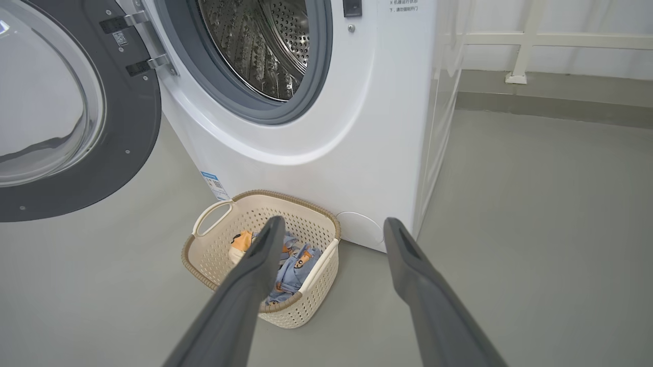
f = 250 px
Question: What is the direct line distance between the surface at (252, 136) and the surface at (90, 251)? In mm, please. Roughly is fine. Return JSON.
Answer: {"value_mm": 605}

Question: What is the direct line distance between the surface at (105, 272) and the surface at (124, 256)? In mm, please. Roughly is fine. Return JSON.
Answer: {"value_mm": 53}

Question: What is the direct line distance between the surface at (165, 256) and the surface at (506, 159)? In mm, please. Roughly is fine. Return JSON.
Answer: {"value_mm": 947}

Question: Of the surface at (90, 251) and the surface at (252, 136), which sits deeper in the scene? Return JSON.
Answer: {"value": "surface at (90, 251)"}

